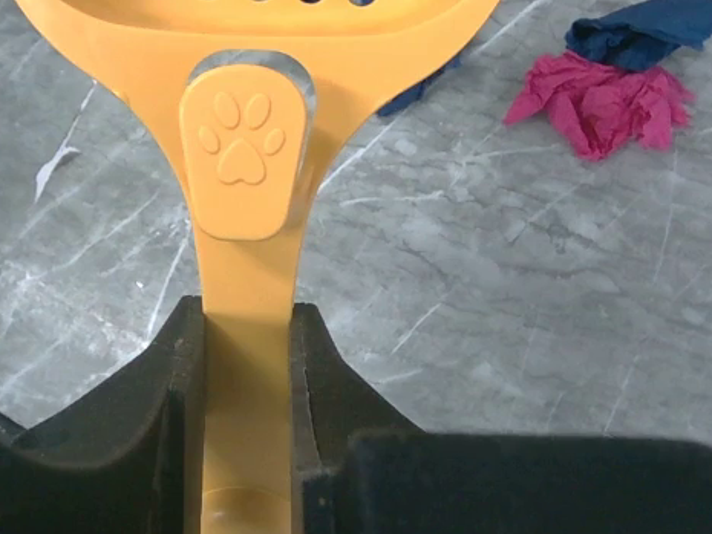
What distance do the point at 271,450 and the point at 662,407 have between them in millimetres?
226

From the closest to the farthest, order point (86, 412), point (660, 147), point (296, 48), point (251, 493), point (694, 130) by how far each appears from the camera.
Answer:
point (86, 412), point (296, 48), point (251, 493), point (660, 147), point (694, 130)

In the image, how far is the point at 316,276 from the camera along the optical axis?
30.9 centimetres

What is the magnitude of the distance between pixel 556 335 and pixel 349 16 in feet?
0.689

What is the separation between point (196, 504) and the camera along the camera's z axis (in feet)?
0.326

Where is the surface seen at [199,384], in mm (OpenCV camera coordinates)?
(-25, 19, 104)

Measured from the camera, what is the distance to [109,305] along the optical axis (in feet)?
1.028

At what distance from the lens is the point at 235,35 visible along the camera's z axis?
0.395 feet

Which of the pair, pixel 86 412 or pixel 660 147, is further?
pixel 660 147

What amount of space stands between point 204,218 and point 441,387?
0.219 meters

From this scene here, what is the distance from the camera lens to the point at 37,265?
0.315 metres

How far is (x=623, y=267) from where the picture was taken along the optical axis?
11.98 inches

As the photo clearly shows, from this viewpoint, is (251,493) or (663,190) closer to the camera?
(251,493)

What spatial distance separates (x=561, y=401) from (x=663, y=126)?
0.404ft

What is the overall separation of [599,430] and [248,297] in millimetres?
229

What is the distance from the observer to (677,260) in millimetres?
304

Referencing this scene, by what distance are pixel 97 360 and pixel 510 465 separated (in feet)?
1.021

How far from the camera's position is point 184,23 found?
5.00 inches

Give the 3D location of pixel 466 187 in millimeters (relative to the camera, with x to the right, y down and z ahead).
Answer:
(49, -36, 307)

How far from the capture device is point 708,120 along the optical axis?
0.304 meters

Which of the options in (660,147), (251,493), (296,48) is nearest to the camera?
(296,48)

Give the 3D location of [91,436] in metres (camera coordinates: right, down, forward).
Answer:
(-0.029, 0.019, 0.072)

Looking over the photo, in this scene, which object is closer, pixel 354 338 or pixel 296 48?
pixel 296 48
